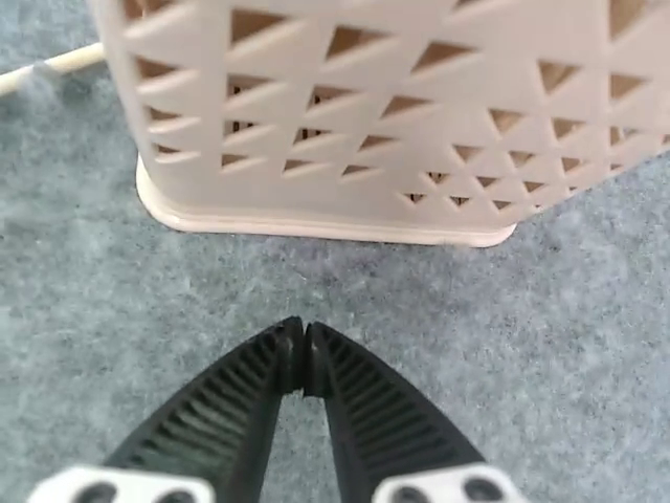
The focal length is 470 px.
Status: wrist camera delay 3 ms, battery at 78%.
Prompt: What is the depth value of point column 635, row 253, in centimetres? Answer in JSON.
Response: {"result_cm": 19.7}

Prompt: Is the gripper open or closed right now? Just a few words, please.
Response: Closed, with fingertips together

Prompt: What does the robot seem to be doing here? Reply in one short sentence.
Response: It seems to be approaching or working near a pale plastic basket, though the exact task isn't clear.

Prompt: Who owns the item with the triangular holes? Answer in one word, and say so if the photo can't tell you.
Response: Unknown

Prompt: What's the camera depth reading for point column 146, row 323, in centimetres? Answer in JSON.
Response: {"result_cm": 14.6}

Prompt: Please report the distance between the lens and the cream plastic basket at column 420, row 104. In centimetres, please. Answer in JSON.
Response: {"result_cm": 9.6}

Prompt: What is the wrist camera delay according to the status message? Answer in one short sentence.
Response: The wrist camera delay is 3 ms.

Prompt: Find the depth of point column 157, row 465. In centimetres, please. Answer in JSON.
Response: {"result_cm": 7.8}

